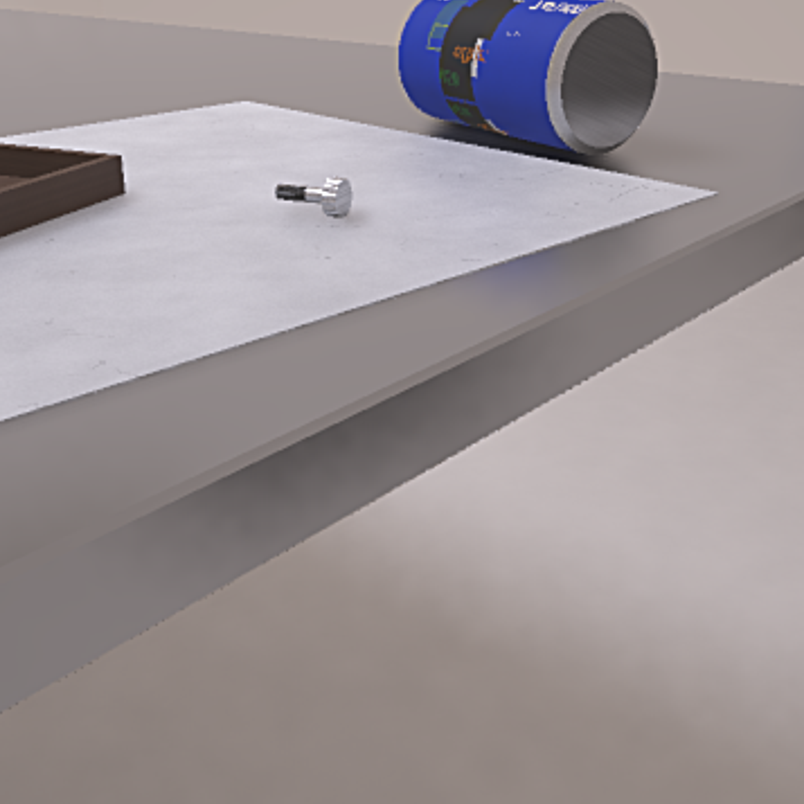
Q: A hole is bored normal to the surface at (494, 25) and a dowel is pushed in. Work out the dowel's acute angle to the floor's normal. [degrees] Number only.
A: 50
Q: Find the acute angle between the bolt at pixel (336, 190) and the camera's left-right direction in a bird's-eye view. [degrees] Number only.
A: 23
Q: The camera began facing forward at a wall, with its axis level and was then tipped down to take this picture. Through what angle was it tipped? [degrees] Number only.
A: 25
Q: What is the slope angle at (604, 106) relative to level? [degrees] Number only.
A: 90
